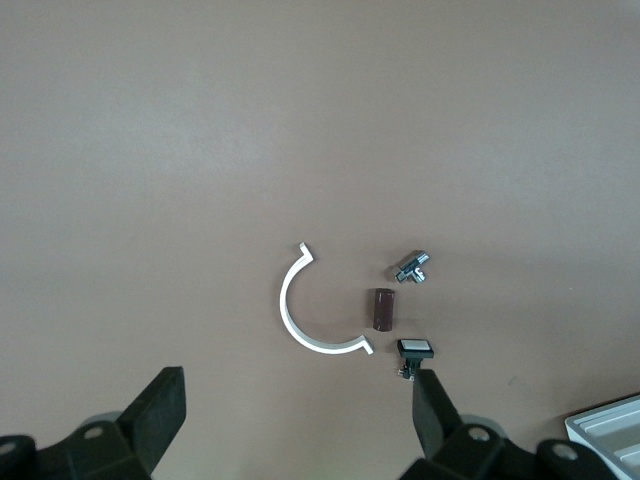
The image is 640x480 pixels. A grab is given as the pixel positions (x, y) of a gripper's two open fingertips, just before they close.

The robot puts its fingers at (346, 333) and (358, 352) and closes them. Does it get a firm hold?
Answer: Yes

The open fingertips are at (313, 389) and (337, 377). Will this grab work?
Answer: No

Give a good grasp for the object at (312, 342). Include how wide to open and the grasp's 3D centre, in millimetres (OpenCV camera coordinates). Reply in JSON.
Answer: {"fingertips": [[283, 330], [301, 319]], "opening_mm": 32, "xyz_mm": [-48, 125, 602]}

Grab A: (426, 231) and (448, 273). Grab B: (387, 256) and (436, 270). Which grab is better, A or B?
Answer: B

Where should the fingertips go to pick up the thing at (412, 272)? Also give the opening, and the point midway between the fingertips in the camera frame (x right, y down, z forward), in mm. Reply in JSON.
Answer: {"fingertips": [[402, 254], [423, 284]], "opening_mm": 57, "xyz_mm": [138, 39, 596]}

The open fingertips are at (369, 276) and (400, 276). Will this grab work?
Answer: No

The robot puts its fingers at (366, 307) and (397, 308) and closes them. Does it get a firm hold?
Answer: Yes

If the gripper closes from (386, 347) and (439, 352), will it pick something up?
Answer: Yes

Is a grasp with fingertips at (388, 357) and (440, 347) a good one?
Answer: Yes

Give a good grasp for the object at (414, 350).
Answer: [[389, 357], [439, 346]]

